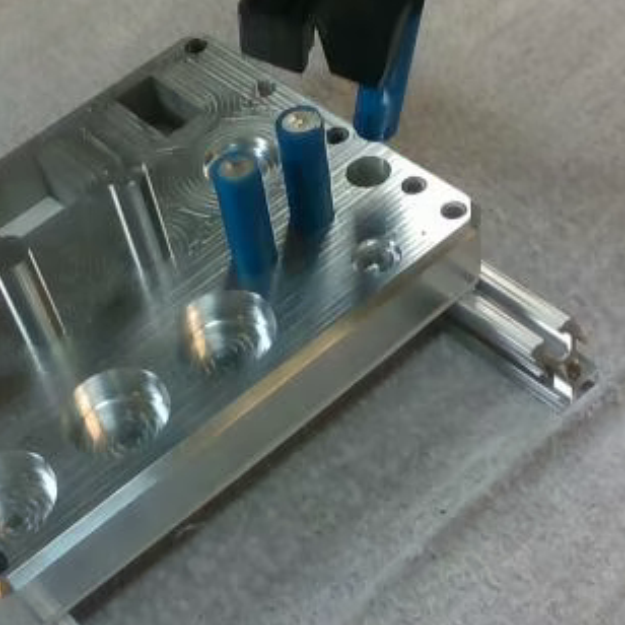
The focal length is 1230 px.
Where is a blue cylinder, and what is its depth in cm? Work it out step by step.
Position in the image: (303, 143)
Edges: (297, 108), (313, 233)
Apparent size = √((313 - 297)² + (233 - 108)²) = 126 px
Real size ≈ 4.7 cm
Depth = focal length · real size / apparent size = 1230 · 4.7 / 126 = 45.9 cm
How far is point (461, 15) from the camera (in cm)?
61.6
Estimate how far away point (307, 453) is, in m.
0.480
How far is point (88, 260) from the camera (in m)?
0.477
